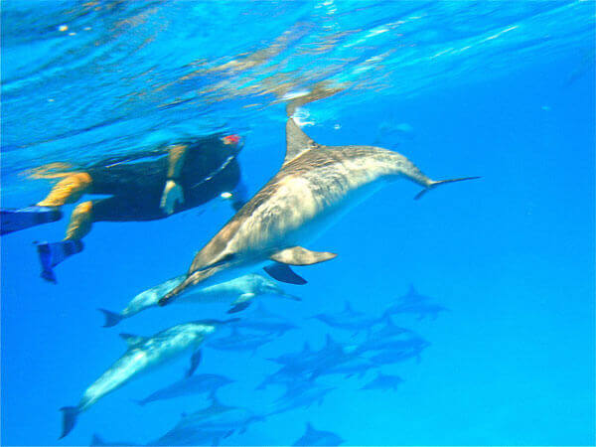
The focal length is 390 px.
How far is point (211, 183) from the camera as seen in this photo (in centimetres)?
950

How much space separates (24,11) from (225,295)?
7065 millimetres

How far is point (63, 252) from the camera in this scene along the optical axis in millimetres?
6559

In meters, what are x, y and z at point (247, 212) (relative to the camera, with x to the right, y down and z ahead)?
(-0.57, -0.13, 4.46)

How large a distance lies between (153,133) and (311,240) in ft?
31.2

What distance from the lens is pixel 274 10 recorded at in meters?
7.84

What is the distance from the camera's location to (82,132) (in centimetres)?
1090

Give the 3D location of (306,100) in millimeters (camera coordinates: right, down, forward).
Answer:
(339, -4919, 15727)

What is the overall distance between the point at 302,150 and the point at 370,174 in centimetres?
171

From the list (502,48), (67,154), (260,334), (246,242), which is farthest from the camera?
(502,48)

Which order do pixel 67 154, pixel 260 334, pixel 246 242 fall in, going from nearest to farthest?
pixel 246 242 → pixel 67 154 → pixel 260 334

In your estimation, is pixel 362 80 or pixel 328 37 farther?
pixel 362 80

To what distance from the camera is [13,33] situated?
580cm

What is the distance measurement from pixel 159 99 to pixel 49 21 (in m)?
4.44

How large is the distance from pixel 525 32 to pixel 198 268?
1794 centimetres

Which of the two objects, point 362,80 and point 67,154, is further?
point 362,80

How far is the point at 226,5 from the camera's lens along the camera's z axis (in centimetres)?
711

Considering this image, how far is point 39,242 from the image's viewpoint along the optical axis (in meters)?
6.24

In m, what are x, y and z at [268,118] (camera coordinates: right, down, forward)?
(-1.27, -4.55, 17.03)

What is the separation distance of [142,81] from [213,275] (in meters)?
7.04

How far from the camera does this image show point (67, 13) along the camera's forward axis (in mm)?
5781

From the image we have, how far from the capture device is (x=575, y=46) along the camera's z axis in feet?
77.5

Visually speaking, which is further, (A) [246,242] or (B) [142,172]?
(B) [142,172]
